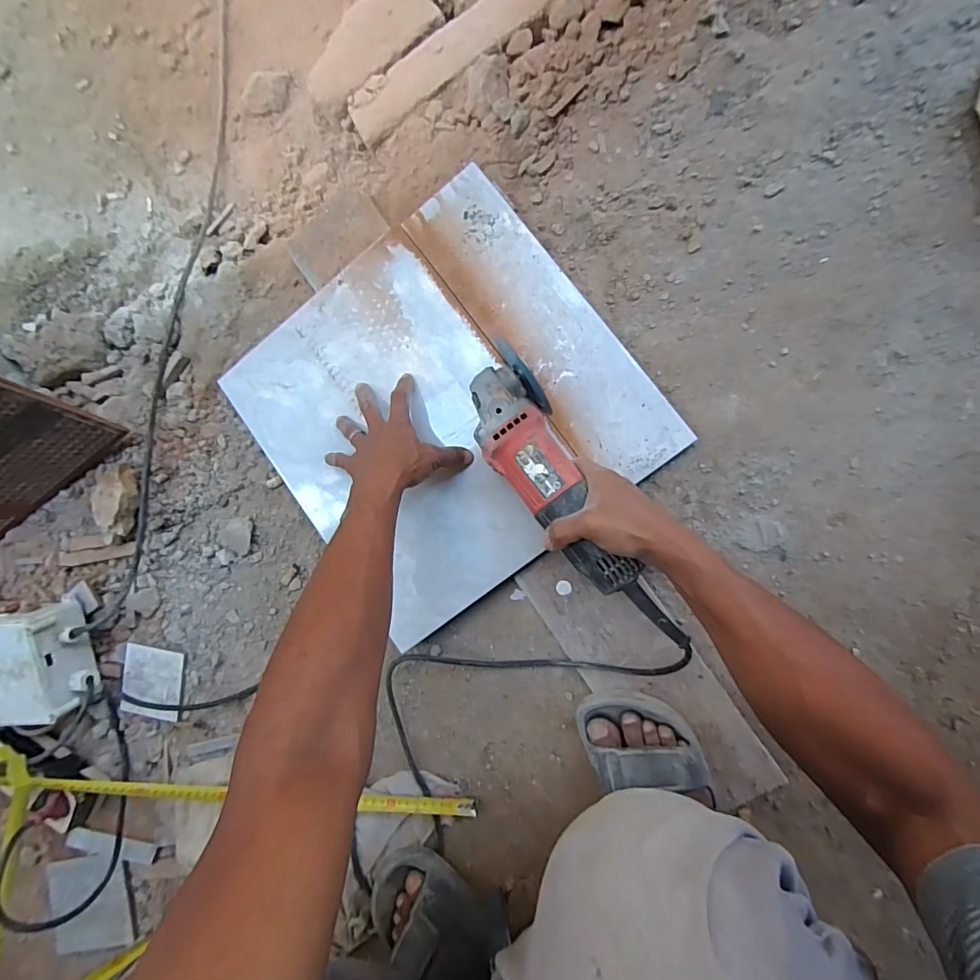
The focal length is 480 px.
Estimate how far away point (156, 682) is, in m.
0.617
